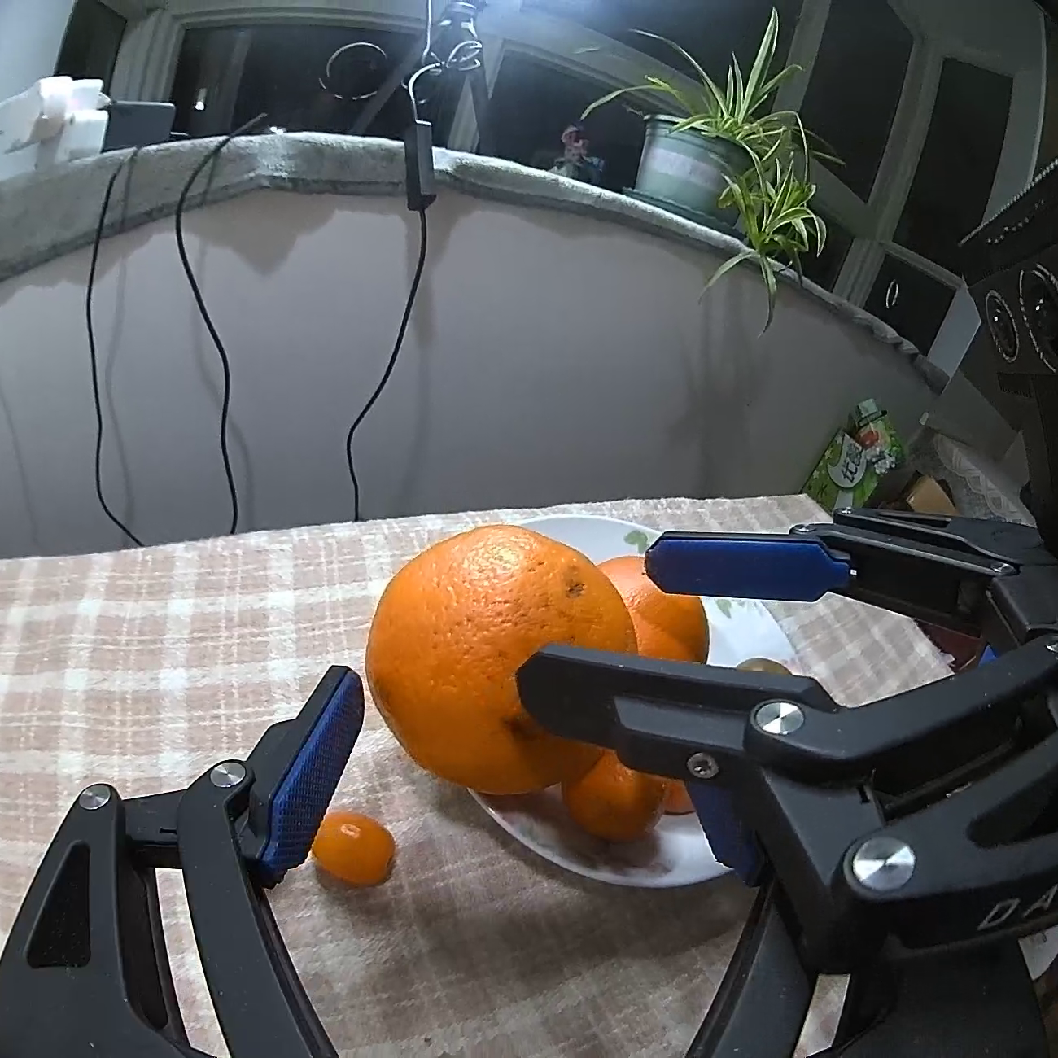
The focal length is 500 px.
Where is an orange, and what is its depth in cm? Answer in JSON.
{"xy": [460, 618], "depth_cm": 11.1}
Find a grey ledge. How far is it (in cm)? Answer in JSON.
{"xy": [310, 163], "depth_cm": 23.8}
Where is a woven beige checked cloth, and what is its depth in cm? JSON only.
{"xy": [98, 696], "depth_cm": 14.3}
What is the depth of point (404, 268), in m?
0.329
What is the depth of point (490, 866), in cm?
14.9
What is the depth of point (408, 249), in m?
0.319
